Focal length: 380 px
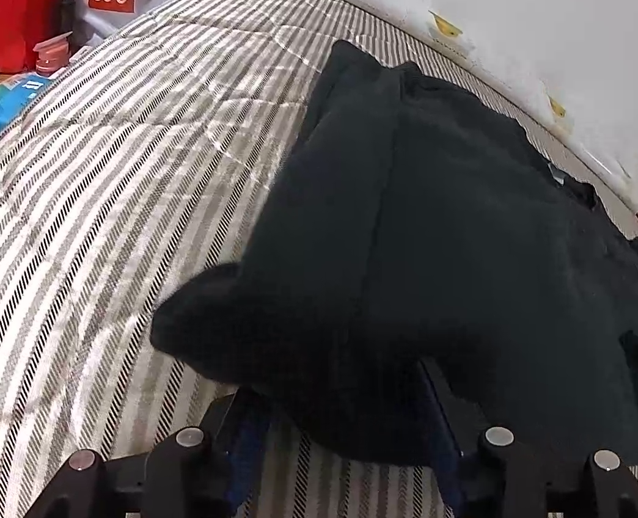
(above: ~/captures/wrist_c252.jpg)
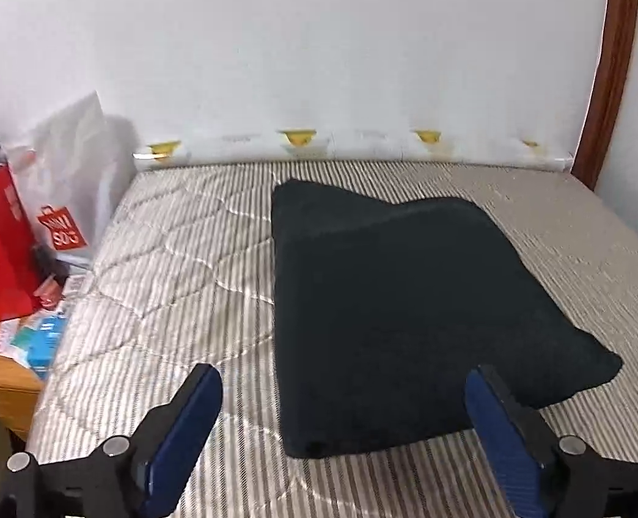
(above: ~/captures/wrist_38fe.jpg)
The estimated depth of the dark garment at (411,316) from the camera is 33.9cm.
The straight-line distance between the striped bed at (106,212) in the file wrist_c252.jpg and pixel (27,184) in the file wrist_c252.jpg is 4.0cm.
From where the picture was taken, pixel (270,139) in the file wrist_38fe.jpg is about 60.9cm away.
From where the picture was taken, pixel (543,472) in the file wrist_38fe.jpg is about 6.0cm away.
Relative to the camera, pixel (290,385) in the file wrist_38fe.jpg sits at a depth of 27.9cm.
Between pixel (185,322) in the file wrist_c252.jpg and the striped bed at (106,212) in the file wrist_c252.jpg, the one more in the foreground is pixel (185,322) in the file wrist_c252.jpg.
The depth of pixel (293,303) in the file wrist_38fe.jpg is 35.2cm.
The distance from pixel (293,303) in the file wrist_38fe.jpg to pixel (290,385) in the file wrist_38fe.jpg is 9.2cm.
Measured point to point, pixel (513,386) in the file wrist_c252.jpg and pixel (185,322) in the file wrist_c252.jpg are 13.3cm apart.
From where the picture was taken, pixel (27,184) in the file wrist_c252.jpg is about 11.4cm away.
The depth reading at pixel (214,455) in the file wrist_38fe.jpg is 24.2cm.
